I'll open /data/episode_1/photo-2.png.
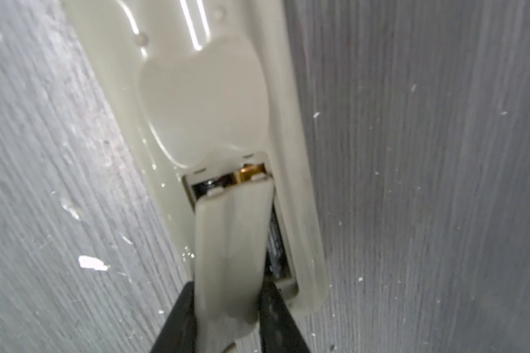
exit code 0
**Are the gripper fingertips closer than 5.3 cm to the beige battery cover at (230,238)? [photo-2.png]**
yes

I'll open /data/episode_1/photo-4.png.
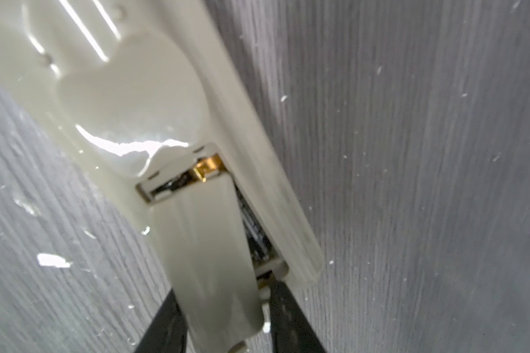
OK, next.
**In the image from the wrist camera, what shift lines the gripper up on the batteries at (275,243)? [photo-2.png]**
1.5 cm to the right; 2.0 cm up

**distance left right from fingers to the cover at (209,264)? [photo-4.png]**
0.5 cm to the left

